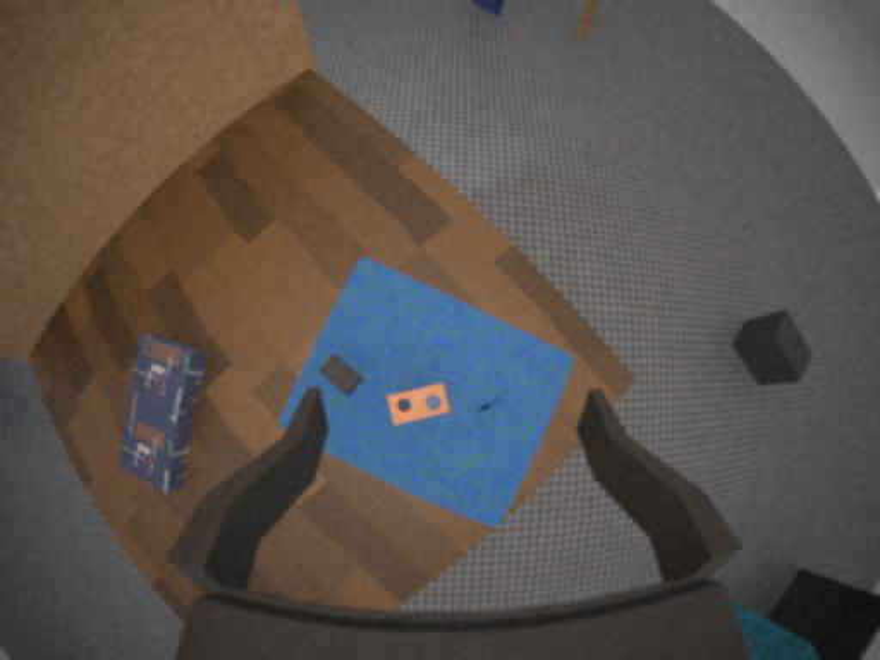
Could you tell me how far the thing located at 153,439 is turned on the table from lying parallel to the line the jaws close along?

roughly 78°

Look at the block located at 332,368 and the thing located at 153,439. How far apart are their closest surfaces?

roughly 6.8 in

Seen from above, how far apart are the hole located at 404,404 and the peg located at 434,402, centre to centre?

roughly 1.2 in

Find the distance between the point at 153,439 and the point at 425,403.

roughly 14.4 in

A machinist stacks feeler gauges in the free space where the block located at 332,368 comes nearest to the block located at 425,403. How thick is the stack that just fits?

roughly 1.5 in

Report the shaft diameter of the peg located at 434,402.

roughly 0.6 in

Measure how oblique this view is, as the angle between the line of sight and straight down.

roughly 10°

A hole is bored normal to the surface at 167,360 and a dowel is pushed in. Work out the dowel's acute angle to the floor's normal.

roughly 0°

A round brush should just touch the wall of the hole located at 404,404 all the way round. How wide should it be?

roughly 0.6 in

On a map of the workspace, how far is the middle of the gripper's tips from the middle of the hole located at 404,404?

roughly 1.2 in

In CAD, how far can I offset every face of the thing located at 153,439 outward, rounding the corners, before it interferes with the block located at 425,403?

roughly 10.2 in

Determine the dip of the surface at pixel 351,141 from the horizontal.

roughly 0°

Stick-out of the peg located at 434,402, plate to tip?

roughly 1.4 in

